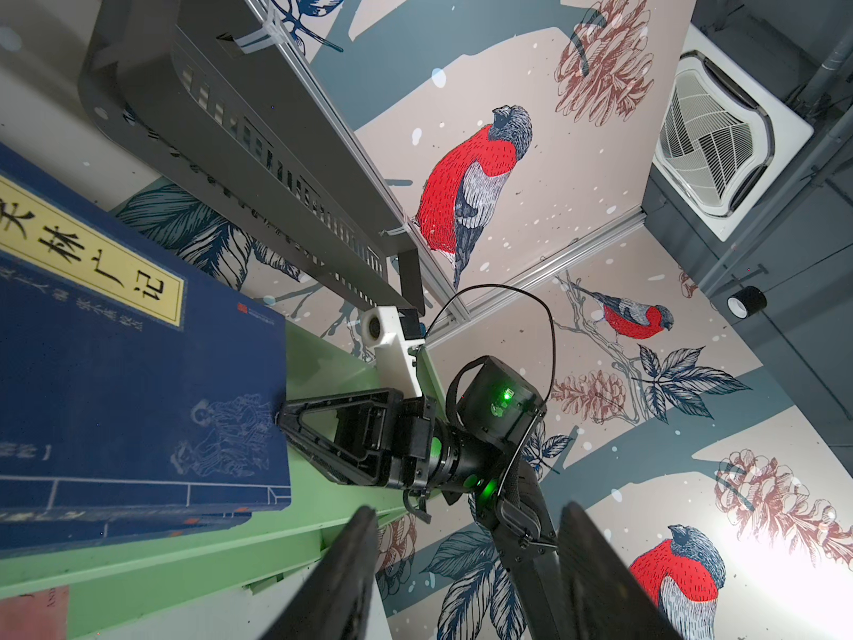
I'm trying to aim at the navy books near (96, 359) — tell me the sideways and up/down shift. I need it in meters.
0.155 m to the left / 0.004 m up

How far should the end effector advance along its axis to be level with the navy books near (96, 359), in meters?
0.063 m

